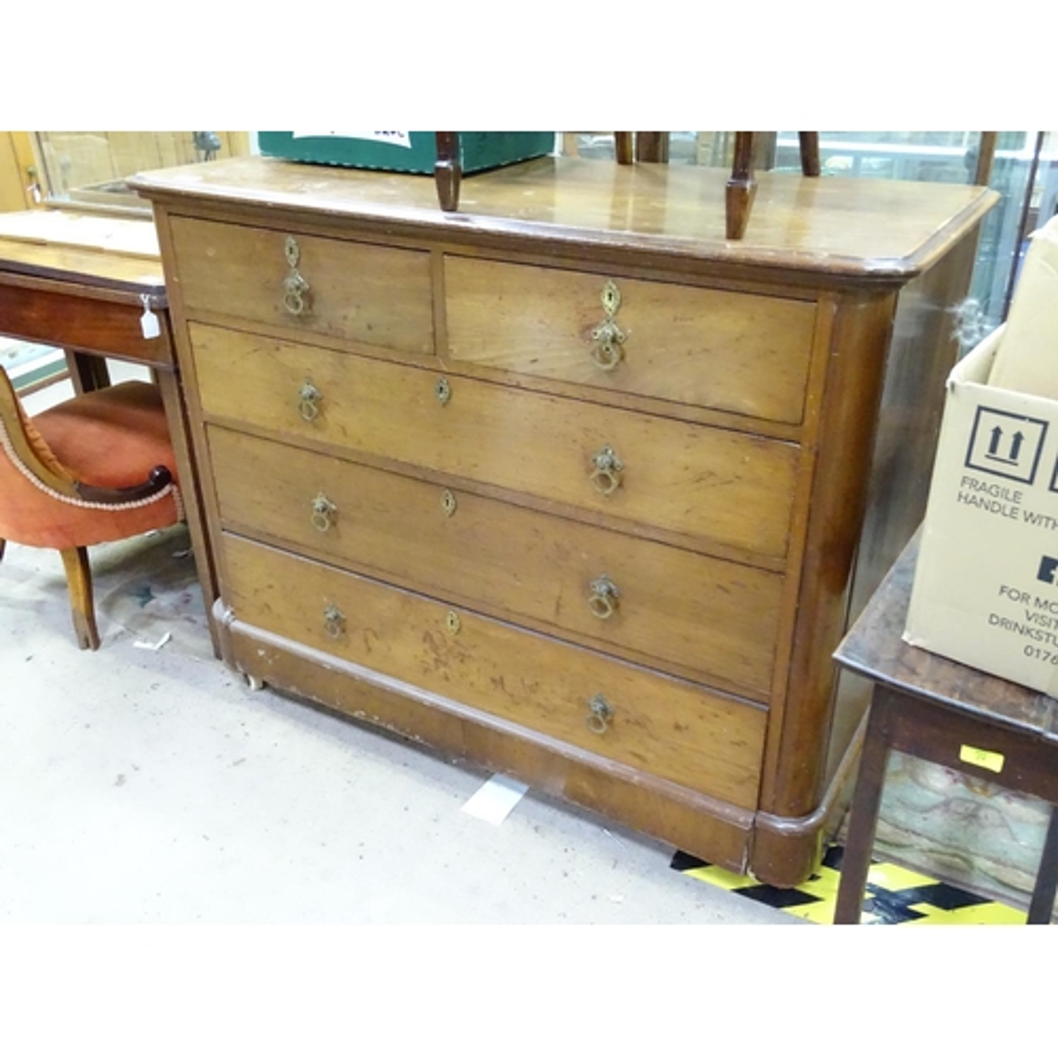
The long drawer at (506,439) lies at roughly 242 cm from the camera.
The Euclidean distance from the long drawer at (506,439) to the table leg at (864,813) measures 79 cm.
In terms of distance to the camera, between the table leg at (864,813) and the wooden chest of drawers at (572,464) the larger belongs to the wooden chest of drawers.
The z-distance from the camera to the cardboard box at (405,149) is 257 cm.
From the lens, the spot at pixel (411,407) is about 250 cm away.
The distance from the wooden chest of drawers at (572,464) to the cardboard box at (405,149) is 62 cm.
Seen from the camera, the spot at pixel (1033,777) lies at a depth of 194 cm.
